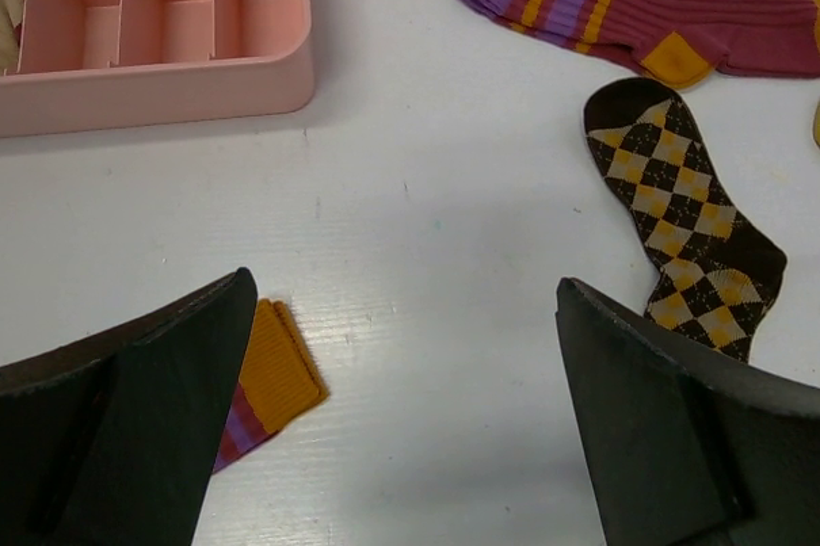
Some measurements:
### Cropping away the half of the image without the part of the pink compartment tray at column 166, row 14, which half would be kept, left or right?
left

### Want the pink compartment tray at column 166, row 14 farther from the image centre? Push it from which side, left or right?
right

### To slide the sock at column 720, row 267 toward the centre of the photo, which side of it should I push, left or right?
right

